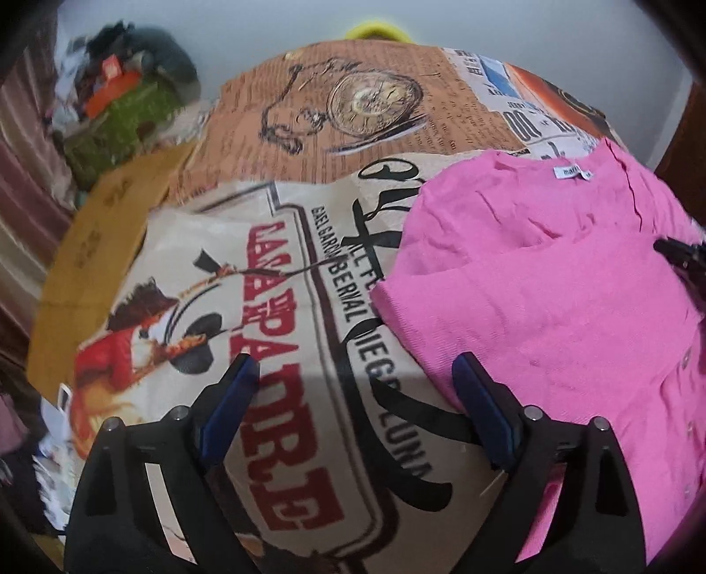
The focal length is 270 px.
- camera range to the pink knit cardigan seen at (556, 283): 100 millimetres.
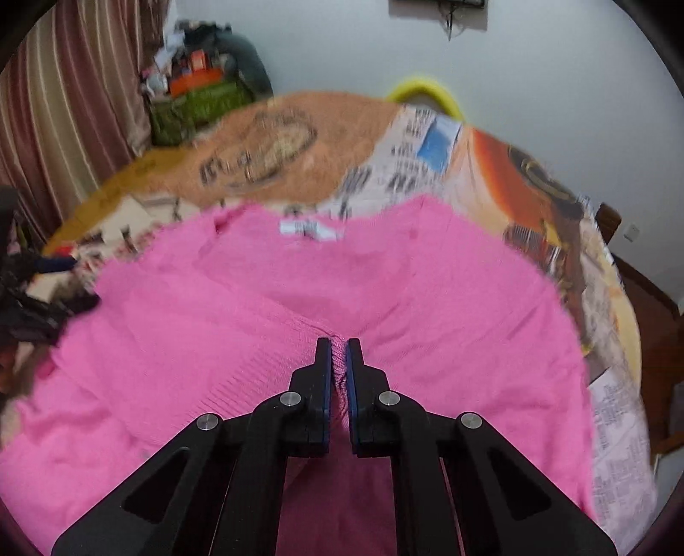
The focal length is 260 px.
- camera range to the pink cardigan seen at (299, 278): 154 millimetres.
